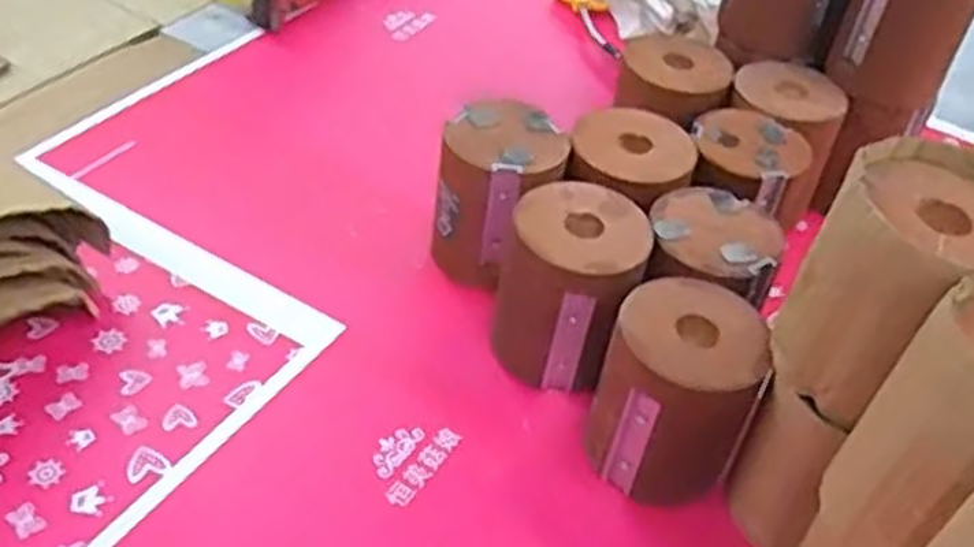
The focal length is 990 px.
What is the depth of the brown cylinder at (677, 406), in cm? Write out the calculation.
Endpoints: (712, 282), (645, 505)
Physical span ≈ 12.5 cm
Apparent span = √((712 - 645)² + (505 - 282)²) = 233 px
Depth = focal length × physical span / apparent span = 990 × 12.5 / 233 = 53.1 cm
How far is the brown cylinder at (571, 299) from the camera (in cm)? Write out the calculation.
Endpoints: (598, 184), (527, 385)
Physical span ≈ 12.7 cm
Apparent span = √((598 - 527)² + (385 - 184)²) = 213 px
Depth = focal length × physical span / apparent span = 990 × 12.7 / 213 = 59.0 cm
